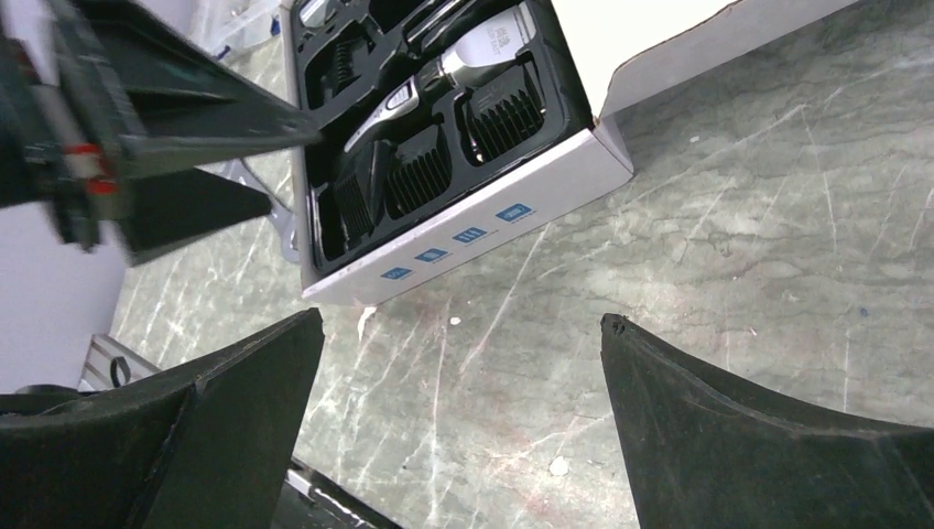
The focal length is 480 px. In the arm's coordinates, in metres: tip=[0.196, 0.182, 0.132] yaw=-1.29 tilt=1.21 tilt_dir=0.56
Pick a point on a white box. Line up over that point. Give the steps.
White box: pixel (546, 186)
Going straight down, the gripper lands at: (608, 347)
Gap right in the image ≈ -0.010 m
Gap up in the image ≈ 0.077 m
Image right, in the arm's axes = (cos(yaw), sin(yaw)) = (cos(-1.29), sin(-1.29)) = (0.277, -0.961)
Image up, in the arm's axes = (-sin(yaw), cos(yaw)) = (0.961, 0.277)
Move = gap right × image right + gap up × image up = -0.010 × (0.277, -0.961) + 0.077 × (0.961, 0.277) = (0.071, 0.031) m
Goal = tip + move = (0.196, 0.182) + (0.071, 0.031) = (0.267, 0.213) m
Distance to move = √(0.071² + 0.031²) = 0.077 m
Lined up before the move (within 0.02 m)? 0.077 ≥ 0.02, so no
